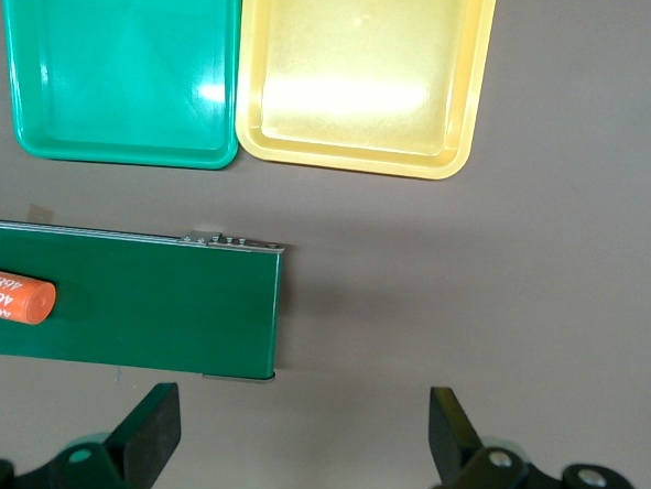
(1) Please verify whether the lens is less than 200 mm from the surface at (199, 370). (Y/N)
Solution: N
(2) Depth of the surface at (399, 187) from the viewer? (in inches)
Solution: 20.1 in
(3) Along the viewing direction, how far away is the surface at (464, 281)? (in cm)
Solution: 53.2 cm
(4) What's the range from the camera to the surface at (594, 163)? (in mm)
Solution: 498 mm
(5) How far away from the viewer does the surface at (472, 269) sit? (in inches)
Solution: 20.8 in
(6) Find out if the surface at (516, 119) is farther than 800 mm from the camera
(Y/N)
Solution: N
